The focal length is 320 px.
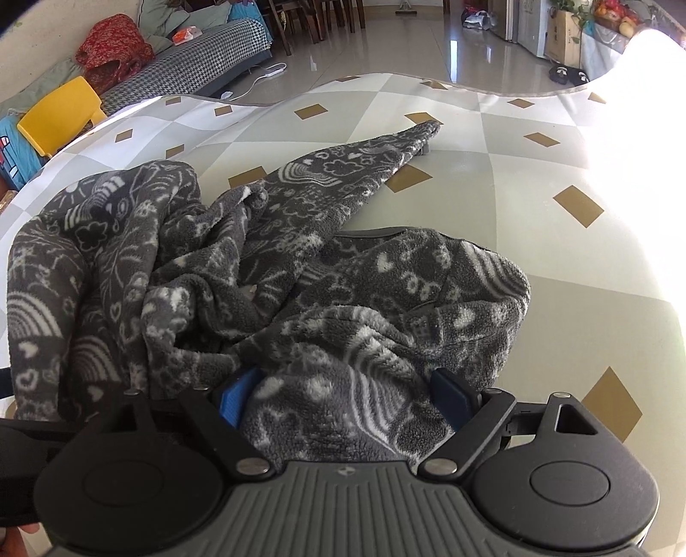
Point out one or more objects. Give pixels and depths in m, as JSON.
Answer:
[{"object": "table", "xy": [536, 180], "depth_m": 0.250}]

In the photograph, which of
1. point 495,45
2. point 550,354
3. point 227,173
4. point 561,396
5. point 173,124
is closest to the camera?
point 561,396

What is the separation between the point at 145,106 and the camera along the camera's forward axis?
659 mm

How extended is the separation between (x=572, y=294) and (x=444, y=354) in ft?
0.43

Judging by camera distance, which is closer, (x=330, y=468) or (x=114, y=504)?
(x=114, y=504)

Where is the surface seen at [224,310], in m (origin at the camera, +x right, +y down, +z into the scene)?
(-0.054, 0.006, 0.138)

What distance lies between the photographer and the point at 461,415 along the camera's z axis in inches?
3.83

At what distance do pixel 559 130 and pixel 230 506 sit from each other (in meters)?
0.55

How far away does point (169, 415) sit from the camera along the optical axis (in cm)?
7.8

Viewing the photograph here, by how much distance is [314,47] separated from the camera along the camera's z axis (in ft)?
6.00

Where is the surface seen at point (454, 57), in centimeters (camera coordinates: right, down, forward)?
(70.4, -154.3, 153.1)

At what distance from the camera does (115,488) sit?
0.132ft

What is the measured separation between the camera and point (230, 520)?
1.61 inches

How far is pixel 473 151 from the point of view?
0.29 meters

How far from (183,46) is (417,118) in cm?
147.2

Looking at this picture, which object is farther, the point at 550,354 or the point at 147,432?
the point at 550,354

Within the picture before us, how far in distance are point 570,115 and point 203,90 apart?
151.6 cm

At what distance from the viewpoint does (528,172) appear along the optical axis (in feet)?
0.85
